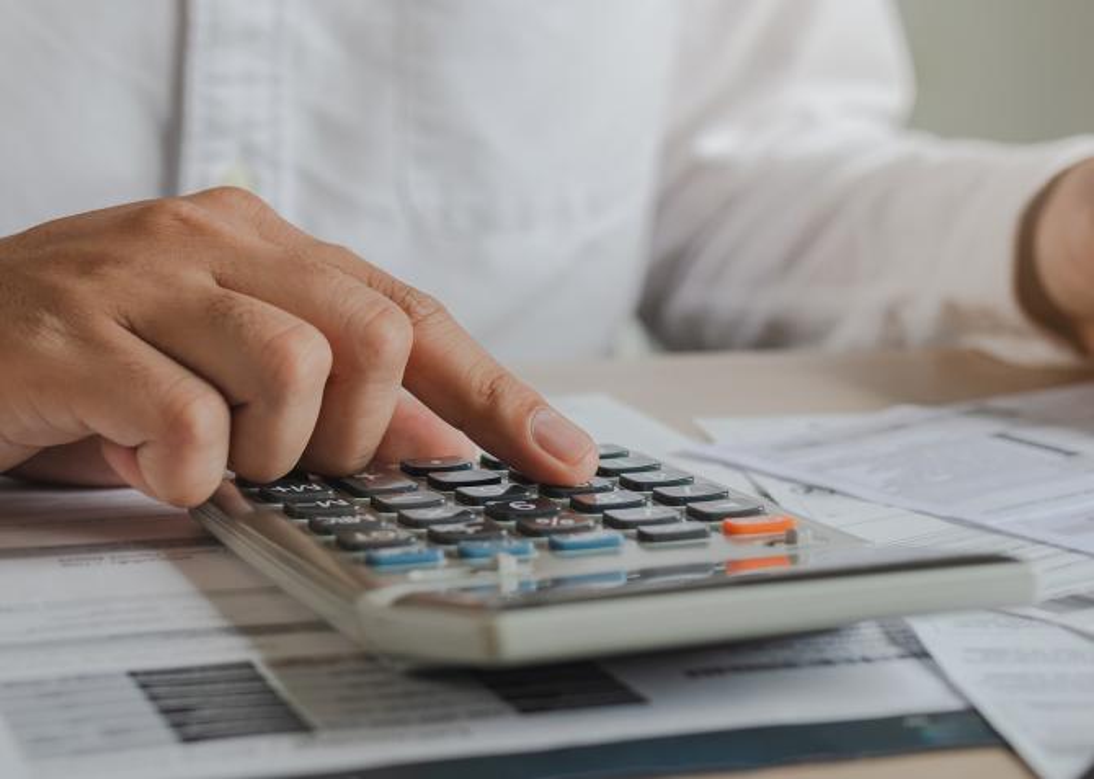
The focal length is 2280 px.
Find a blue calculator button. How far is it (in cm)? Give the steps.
Position in the image: (495, 549)
Edges: (456, 549), (534, 547)
Size in pixels = √((534 - 456)² + (549 - 547)²) = 78 px
True size ≈ 1.5 cm
Depth = focal length · true size / size in pixels = 2280 · 1.5 / 78 = 43.8 cm
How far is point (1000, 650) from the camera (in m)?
0.433
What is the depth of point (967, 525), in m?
0.528
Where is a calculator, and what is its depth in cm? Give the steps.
Position in the image: (573, 562)
Edges: (195, 510), (1031, 588)
Size in pixels = √((1031 - 195)² + (588 - 510)²) = 840 px
True size ≈ 15.8 cm
Depth = focal length · true size / size in pixels = 2280 · 15.8 / 840 = 42.9 cm
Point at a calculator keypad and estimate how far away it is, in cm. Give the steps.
Position in the image: (531, 518)
Edges: (237, 484), (800, 528)
Size in pixels = √((800 - 237)² + (528 - 484)²) = 565 px
True size ≈ 11.6 cm
Depth = focal length · true size / size in pixels = 2280 · 11.6 / 565 = 46.8 cm
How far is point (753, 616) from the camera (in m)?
0.401
